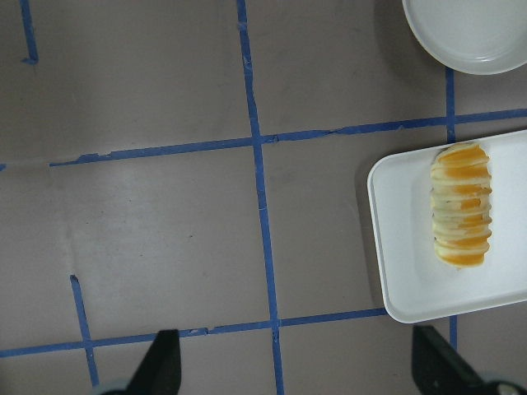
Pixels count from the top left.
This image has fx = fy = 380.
What's the left-right and up-down distance between where the gripper is pointing and the bread located at (459, 174) in centimeters? Answer in a sentence.

The sideways and vertical offset from the gripper's axis to the bread located at (459, 174) is 21.1cm right and 5.8cm up.

Depth estimate for the bread located at (459, 174), please. In centimeters, please. Answer in a sentence.

The bread located at (459, 174) lies at roughly 43.8cm from the camera.

